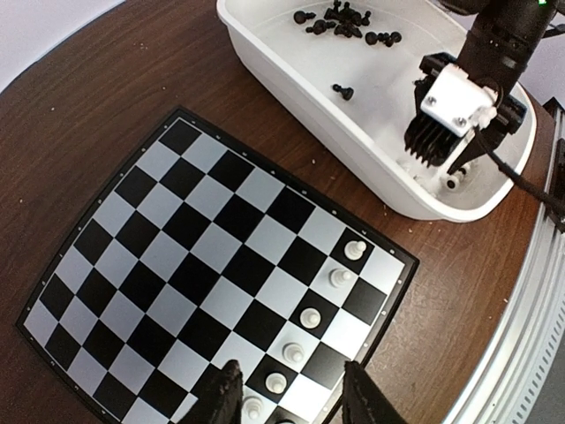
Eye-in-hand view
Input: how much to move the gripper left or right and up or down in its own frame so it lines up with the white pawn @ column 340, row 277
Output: 3.7 cm right and 4.8 cm down
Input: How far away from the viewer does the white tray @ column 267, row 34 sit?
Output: 33.6 cm
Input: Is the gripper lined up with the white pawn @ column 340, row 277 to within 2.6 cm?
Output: no
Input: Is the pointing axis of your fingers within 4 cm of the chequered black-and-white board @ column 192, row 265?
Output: no
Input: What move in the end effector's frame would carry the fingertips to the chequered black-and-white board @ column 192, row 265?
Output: 8.1 cm left, 4.0 cm down and 13.0 cm forward
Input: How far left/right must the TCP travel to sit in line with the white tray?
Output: 3.4 cm left
